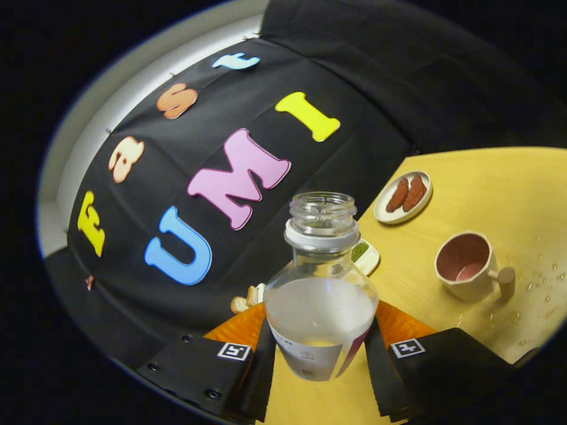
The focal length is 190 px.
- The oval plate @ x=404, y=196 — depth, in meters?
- About 0.486 meters.
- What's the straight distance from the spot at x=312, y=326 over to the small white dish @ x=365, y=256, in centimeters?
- About 43.3 centimeters.
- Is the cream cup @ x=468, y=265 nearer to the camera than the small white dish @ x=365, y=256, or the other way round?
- The cream cup.
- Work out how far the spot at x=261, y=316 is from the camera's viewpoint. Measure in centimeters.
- About 10.7 centimeters.
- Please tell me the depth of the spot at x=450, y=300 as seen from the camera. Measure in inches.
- About 7.0 inches.
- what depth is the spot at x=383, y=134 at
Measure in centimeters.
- About 78.7 centimeters.
